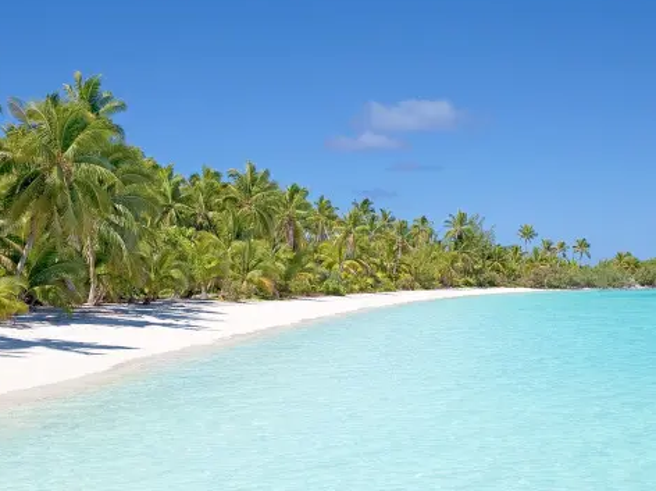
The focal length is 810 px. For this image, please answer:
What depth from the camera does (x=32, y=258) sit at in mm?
26106

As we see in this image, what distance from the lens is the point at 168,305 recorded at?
38725 millimetres

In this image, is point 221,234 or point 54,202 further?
point 221,234

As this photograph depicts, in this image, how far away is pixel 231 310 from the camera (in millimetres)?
37551

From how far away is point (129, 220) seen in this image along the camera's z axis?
29.0m

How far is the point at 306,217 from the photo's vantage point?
63.0 m

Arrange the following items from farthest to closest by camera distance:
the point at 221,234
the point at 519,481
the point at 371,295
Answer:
the point at 371,295
the point at 221,234
the point at 519,481

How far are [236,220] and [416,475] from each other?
1526 inches

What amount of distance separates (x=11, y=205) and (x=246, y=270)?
21238 mm

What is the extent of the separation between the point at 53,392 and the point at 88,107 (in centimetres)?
1760

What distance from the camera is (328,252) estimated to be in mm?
60893

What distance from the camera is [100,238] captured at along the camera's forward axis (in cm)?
2877

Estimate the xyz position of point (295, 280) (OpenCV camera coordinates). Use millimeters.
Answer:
(-2115, 2239, 52162)

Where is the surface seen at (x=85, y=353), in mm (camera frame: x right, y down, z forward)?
(-5575, 2491, 18278)

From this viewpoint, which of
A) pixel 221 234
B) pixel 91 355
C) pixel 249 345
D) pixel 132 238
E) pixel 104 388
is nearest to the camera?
pixel 104 388

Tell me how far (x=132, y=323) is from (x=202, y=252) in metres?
14.9

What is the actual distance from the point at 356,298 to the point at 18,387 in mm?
47477

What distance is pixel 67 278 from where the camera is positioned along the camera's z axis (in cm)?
2722

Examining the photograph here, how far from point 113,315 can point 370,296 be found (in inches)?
1388

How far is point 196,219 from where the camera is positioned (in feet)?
170

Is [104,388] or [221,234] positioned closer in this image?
[104,388]

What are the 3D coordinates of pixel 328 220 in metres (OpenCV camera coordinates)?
(0.02, -2.28, 75.31)

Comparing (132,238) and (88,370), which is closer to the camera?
(88,370)
